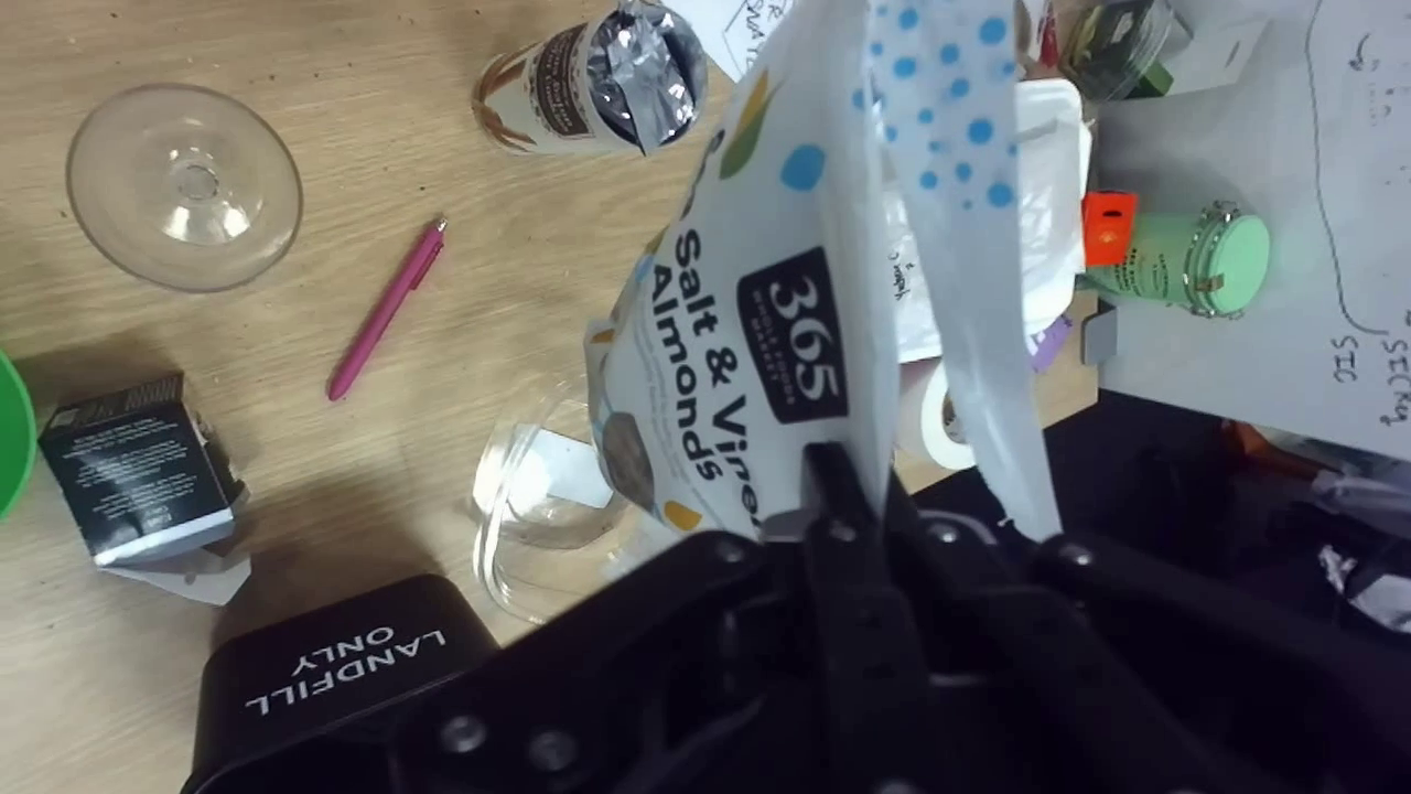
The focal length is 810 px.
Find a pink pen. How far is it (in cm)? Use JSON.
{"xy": [423, 255], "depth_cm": 53.7}
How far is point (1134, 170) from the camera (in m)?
0.836
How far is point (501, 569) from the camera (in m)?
0.628
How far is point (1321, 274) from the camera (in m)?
0.720
